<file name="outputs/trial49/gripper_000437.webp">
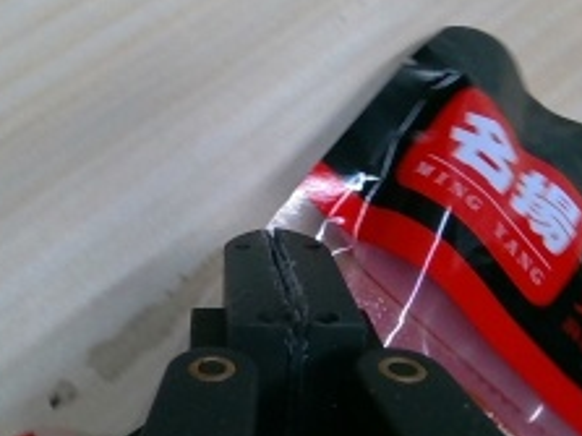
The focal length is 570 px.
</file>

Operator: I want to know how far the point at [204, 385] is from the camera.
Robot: Roughly 2.6 inches
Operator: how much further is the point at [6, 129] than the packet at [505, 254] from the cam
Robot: Roughly 1.0 inches
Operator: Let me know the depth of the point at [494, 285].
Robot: Roughly 4.1 inches
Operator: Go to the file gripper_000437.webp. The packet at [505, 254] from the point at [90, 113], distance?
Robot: Roughly 3.8 inches
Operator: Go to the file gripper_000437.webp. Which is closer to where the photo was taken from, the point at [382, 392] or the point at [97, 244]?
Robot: The point at [382, 392]
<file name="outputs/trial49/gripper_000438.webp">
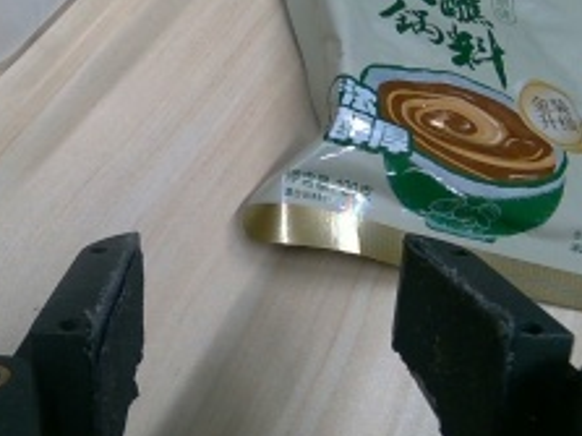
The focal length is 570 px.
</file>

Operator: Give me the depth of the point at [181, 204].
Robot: Roughly 6.3 inches
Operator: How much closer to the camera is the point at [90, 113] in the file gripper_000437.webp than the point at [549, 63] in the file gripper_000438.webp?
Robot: 3.0 inches
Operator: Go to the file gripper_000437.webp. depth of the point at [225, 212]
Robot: Roughly 5.2 inches
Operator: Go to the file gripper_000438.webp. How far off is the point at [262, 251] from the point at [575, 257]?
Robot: Roughly 3.6 inches
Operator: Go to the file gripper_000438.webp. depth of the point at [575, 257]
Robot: Roughly 6.9 inches
